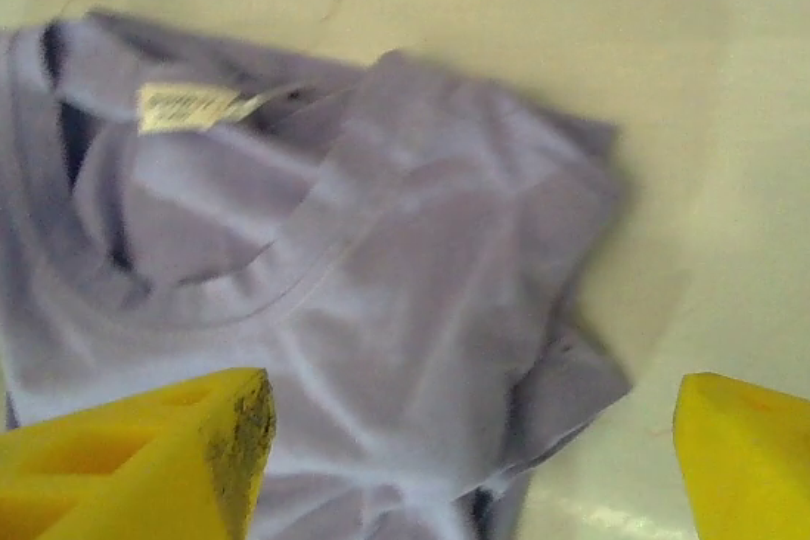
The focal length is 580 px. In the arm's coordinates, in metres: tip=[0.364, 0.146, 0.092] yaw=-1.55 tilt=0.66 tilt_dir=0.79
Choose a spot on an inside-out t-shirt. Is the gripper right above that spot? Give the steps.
Inside-out t-shirt: at (375, 238)
Spot straight below the gripper: (607, 307)
Offset right in the picture ≈ -0.060 m
Offset up in the picture ≈ 0.019 m
Picture right, in the arm's axes = (cos(yaw), sin(yaw)) = (cos(-1.55), sin(-1.55)) = (0.021, -1.000)
Picture up, in the arm's axes = (-sin(yaw), cos(yaw)) = (1.000, 0.021)
Move = offset right × picture right + offset up × picture up = -0.060 × (0.021, -1.000) + 0.019 × (1.000, 0.021) = (0.018, 0.060) m
Target = tip + move = (0.364, 0.146) + (0.018, 0.060) = (0.382, 0.206) m
Length of the move = √(0.018² + 0.060²) = 0.063 m
Lined up (within 0.02 m)? 0.063 ≥ 0.02, so no
